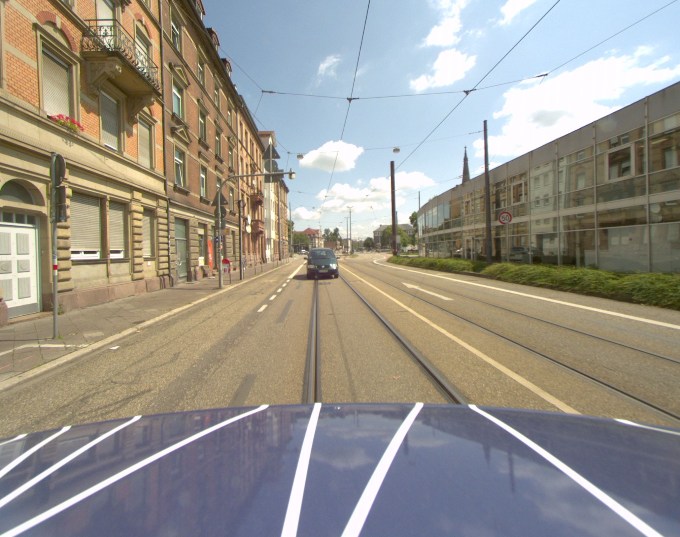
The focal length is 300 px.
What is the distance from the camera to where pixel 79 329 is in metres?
6.50

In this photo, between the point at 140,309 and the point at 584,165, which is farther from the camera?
the point at 584,165

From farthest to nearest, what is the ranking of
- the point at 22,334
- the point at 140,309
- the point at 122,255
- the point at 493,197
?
the point at 493,197, the point at 122,255, the point at 140,309, the point at 22,334

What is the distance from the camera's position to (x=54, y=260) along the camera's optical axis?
23.6ft

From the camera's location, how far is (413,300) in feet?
32.1

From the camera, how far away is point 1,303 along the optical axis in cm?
607

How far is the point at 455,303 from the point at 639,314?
3861 mm

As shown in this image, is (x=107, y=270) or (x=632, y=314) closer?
(x=632, y=314)

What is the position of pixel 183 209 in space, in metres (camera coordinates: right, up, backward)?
(-8.03, 2.97, -14.53)

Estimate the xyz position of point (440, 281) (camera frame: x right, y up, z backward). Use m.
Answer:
(4.68, -0.58, -14.84)

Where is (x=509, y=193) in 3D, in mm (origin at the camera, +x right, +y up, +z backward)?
(11360, 5126, -21073)

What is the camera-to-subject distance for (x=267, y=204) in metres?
39.9

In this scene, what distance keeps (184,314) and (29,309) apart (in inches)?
140

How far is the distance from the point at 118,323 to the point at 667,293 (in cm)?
1317

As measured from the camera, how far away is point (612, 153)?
13831 mm

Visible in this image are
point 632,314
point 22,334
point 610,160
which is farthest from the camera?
point 610,160

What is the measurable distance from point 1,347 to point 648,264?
19884 millimetres

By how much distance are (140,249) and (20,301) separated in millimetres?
4638

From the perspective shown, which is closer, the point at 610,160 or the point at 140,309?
the point at 140,309

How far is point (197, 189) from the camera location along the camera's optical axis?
16.6 m

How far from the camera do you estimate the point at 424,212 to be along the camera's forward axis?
40.8 m

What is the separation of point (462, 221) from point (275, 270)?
17314 millimetres

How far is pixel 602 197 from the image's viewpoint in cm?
1446
